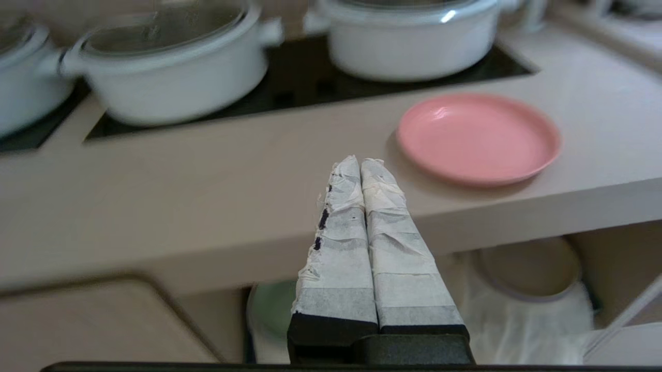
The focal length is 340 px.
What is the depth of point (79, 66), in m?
0.52
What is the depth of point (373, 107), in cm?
51.5
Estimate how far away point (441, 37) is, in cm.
51.4
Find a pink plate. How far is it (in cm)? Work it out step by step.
Pixel: (479, 138)
Endpoints: (397, 134), (560, 145)
Apparent span = sqrt((560 - 397)^2 + (145 - 134)^2) = 163 px
Physical span ≈ 18.9 cm
Distance = focal length * physical span / apparent span = 340 * 18.9 / 163 = 39.4 cm
